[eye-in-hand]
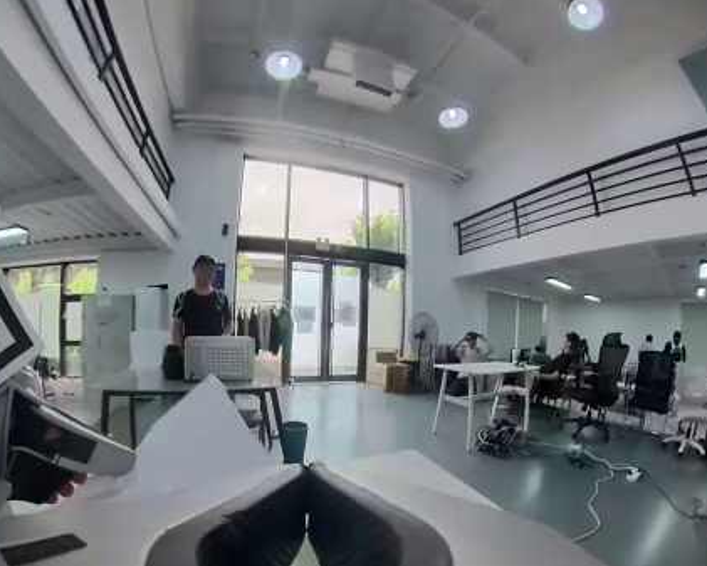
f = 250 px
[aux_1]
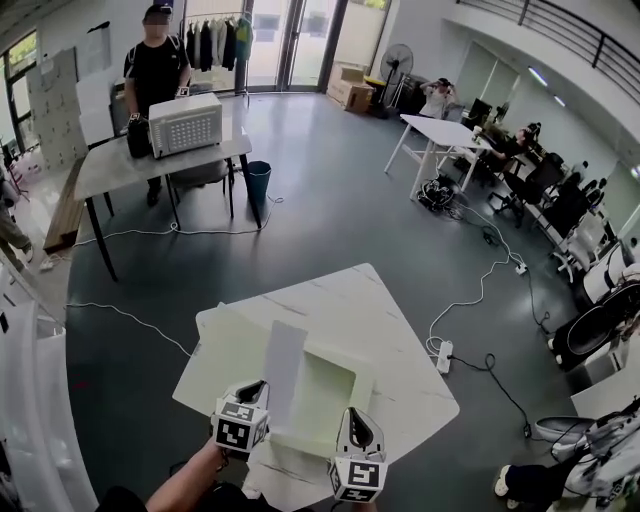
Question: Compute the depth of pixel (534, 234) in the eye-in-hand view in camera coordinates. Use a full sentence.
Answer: From the lens, pixel (534, 234) in the eye-in-hand view is about 5.32 m away.

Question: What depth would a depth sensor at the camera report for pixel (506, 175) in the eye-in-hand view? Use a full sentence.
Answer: Pixel (506, 175) in the eye-in-hand view has a depth from the camera of 6.12 m.

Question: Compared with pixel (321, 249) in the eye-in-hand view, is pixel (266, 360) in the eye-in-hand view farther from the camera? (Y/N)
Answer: N

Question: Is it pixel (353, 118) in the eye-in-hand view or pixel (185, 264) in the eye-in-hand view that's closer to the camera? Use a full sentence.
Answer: Between pixel (353, 118) in the eye-in-hand view and pixel (185, 264) in the eye-in-hand view, the one more in the foreground is pixel (185, 264) in the eye-in-hand view.

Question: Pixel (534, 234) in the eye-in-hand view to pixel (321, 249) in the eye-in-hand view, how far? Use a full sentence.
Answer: From pixel (534, 234) in the eye-in-hand view to pixel (321, 249) in the eye-in-hand view it is 4.86 m.

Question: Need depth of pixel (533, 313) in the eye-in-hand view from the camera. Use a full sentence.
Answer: The estimated depth of pixel (533, 313) in the eye-in-hand view from the camera is 8.34 m.

